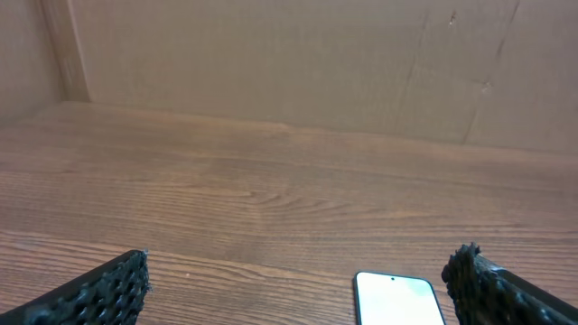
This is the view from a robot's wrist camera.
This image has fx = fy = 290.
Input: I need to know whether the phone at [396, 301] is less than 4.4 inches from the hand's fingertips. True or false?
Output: False.
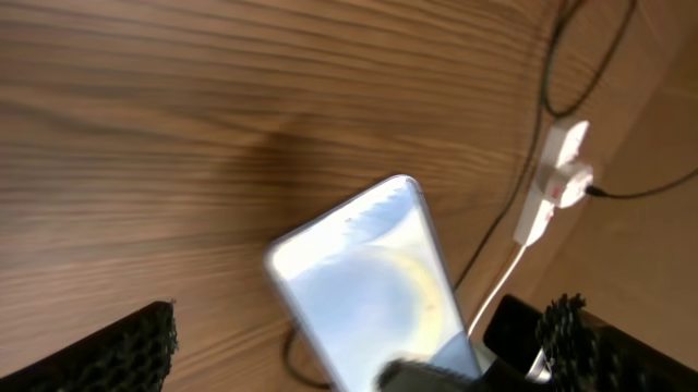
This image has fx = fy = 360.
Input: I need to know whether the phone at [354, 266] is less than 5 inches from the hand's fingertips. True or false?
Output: True.
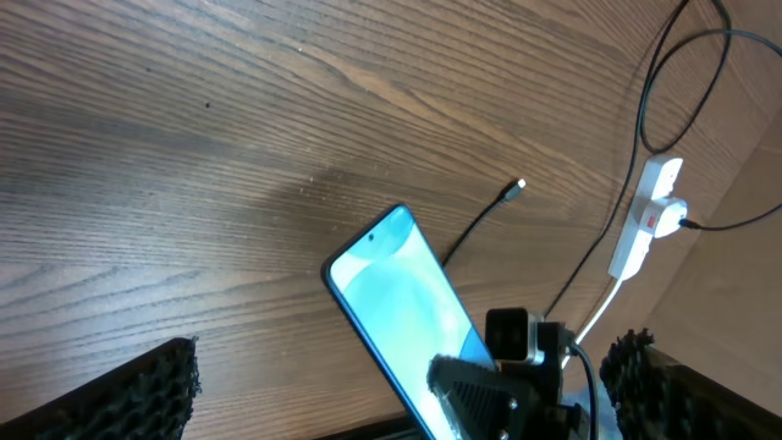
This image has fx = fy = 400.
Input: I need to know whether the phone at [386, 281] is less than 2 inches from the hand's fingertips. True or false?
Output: False.
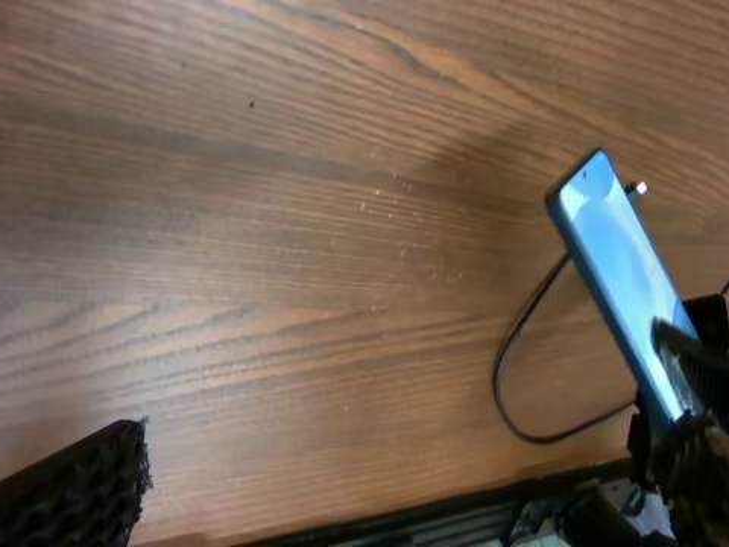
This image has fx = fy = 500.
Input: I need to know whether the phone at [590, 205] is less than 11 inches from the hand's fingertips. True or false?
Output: True.
